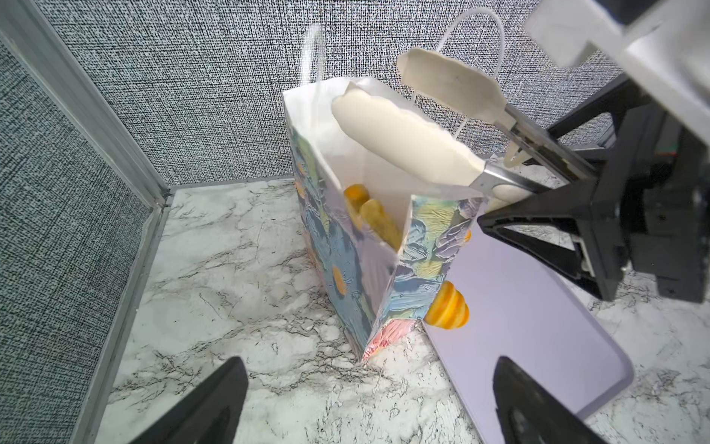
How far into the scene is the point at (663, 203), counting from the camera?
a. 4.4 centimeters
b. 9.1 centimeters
b
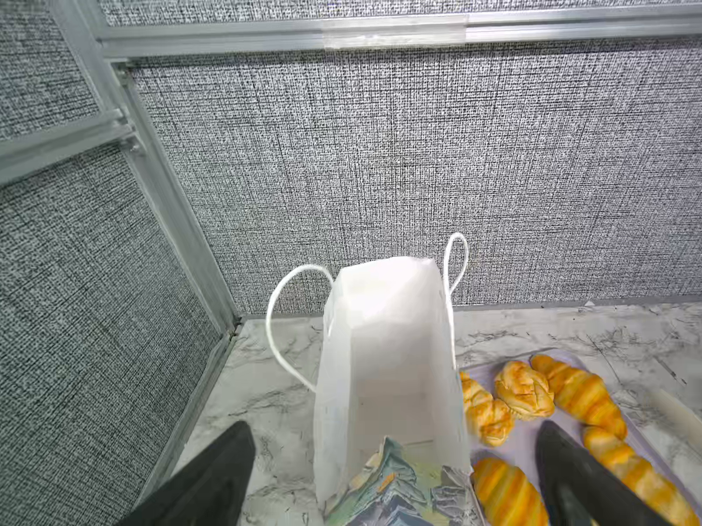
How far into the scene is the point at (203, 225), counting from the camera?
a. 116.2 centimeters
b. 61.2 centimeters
b
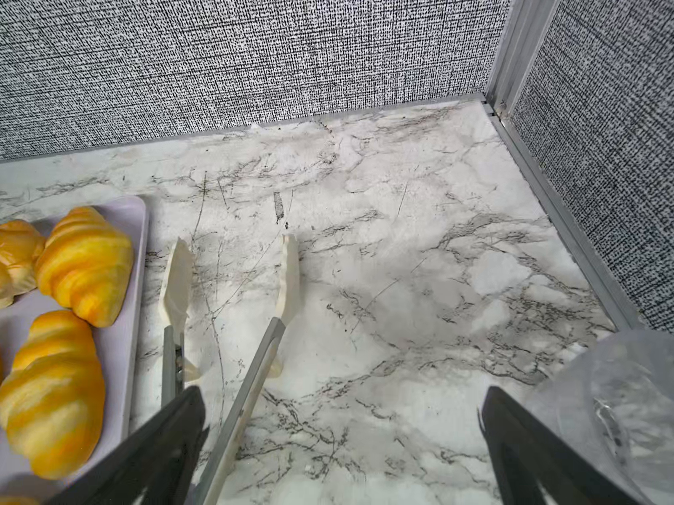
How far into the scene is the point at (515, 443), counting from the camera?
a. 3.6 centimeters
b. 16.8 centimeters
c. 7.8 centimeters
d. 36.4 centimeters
c
